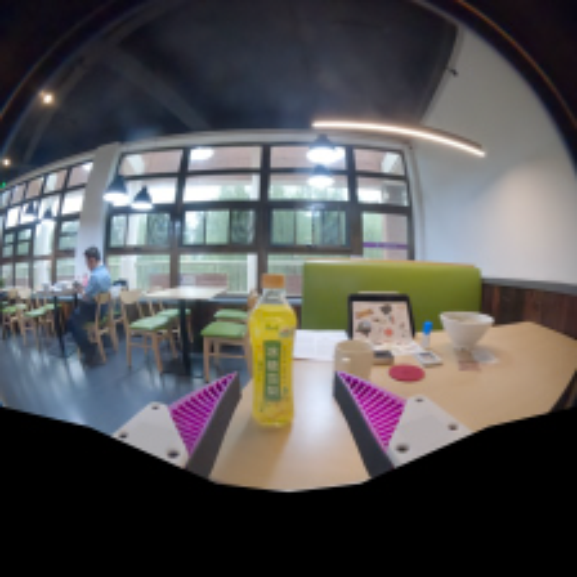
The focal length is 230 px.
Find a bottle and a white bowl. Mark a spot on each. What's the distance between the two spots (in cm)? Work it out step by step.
Bottle: at (271, 320), depth ~ 26.3 cm
White bowl: at (464, 328), depth ~ 47.9 cm
Offset in the image plane ~ 51.9 cm
Depth offset = 47.9 - 26.3 = 21.6 cm
Straight-line distance = sqrt(offset in the image plane**2 + depth offset**2) = sqrt(51.9**2 + 21.6**2) = 56.2 cm
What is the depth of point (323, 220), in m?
3.165
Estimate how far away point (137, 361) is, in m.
1.967
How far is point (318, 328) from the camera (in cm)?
136.7
